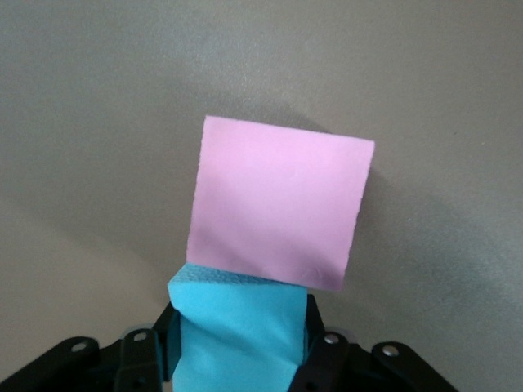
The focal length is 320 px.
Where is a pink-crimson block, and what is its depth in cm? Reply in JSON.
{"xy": [279, 195], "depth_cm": 12.0}
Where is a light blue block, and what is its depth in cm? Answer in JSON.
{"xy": [242, 320], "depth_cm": 13.4}
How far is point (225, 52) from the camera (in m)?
0.17
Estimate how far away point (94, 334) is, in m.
0.21
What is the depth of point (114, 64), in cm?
18.0
